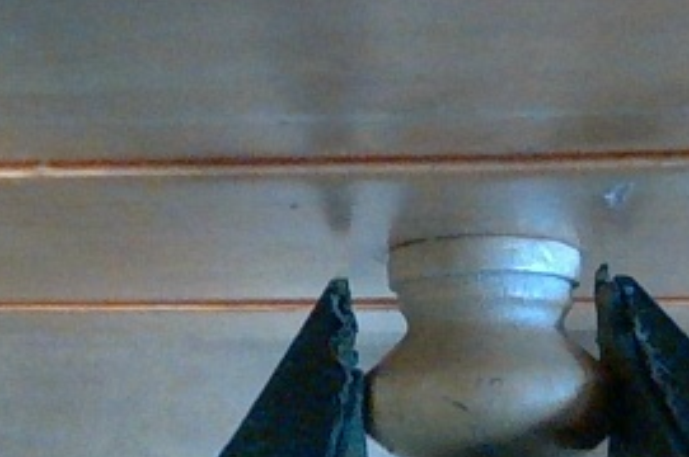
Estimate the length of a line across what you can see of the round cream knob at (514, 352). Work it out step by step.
Real span ≈ 1.7 cm
Endpoints: (390, 352), (586, 352)
Apparent span = 586 − 390 = 196 px
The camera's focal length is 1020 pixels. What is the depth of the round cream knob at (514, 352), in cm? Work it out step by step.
Depth = focal length × real span / apparent span = 1020 × 1.7 / 196 = 8.8 cm
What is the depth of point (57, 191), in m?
0.084
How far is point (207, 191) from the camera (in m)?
0.086
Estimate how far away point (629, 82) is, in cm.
6.7
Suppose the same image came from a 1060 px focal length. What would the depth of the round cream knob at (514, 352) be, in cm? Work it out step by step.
Depth = focal length × real span / apparent span = 1060 × 1.7 / 196 = 9.2 cm
